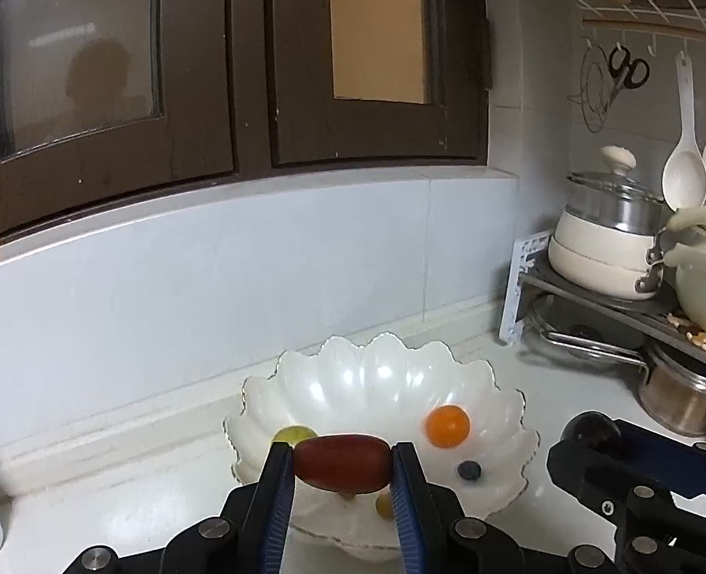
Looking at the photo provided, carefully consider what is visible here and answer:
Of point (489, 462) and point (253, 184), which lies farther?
point (253, 184)

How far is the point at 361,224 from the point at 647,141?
422mm

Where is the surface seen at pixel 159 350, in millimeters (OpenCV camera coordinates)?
(-196, 60, 369)

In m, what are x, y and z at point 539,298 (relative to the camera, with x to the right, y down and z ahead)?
(0.305, 0.011, 0.607)

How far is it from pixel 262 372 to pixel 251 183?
0.698 feet

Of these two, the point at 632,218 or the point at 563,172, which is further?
the point at 563,172

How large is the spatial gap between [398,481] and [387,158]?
47.8 centimetres

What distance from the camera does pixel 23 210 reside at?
302mm

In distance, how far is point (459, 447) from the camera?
1.229 feet

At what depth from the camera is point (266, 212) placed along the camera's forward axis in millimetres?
386

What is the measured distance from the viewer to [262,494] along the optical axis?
8.6cm

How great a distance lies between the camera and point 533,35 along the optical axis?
487 mm

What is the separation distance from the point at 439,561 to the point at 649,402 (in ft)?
1.714

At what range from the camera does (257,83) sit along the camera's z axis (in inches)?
15.64

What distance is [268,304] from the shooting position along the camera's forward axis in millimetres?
421

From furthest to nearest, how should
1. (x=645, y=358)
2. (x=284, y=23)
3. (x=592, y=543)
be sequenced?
(x=645, y=358) > (x=284, y=23) > (x=592, y=543)

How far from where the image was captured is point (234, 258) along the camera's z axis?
0.384m

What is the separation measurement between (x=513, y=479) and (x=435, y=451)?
10.5 centimetres

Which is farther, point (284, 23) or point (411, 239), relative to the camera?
point (411, 239)

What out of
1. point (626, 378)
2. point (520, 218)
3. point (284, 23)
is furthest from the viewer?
point (520, 218)

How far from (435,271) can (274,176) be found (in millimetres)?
245

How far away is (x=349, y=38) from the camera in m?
0.440

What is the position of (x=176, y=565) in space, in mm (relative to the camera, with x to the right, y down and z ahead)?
(-33, 51, 56)
